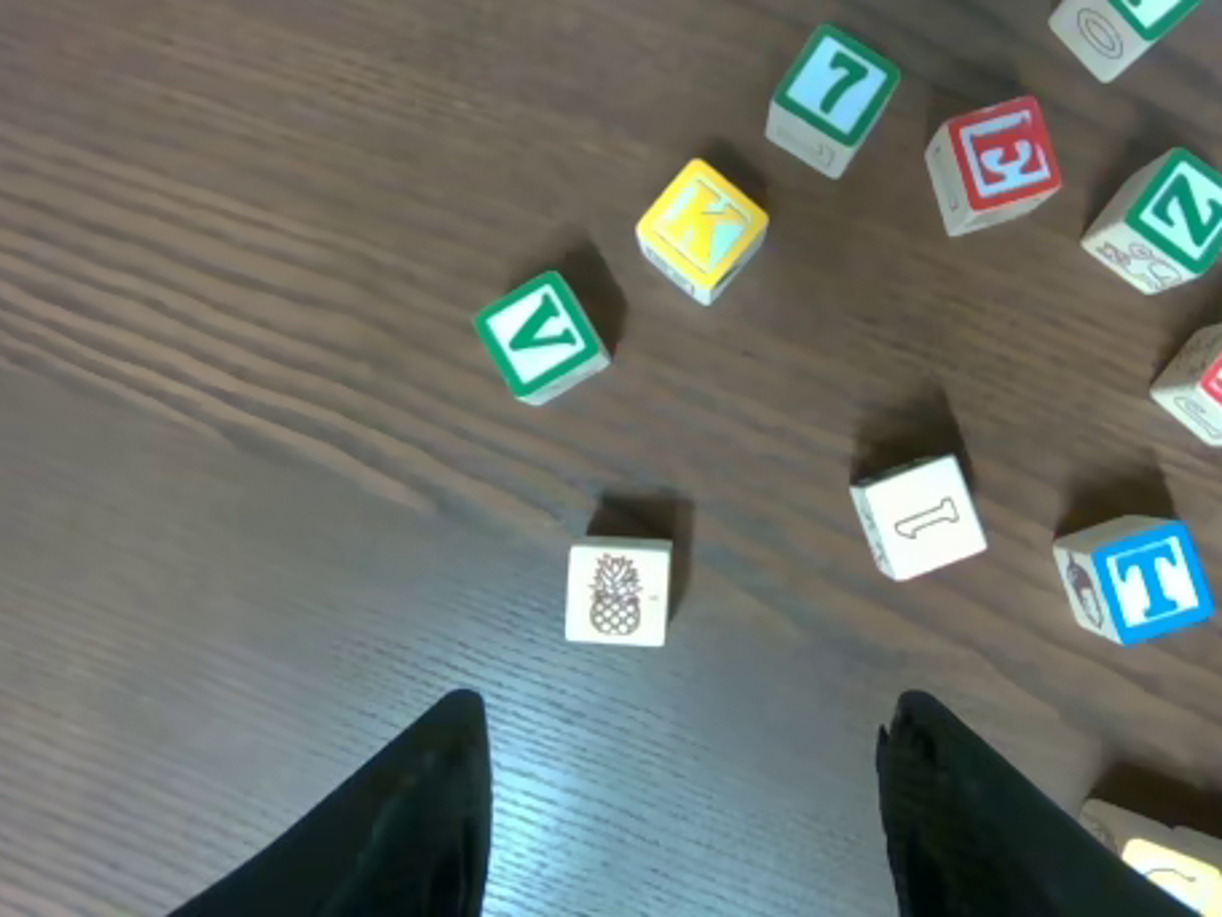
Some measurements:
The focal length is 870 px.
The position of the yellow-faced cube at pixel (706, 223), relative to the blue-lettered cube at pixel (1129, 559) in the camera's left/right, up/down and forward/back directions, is 12.7 centimeters left, 10.1 centimeters up and 0.5 centimeters forward.
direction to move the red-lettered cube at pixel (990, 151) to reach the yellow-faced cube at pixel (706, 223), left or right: left
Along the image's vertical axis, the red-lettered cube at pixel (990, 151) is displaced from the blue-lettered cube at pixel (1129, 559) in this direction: up.
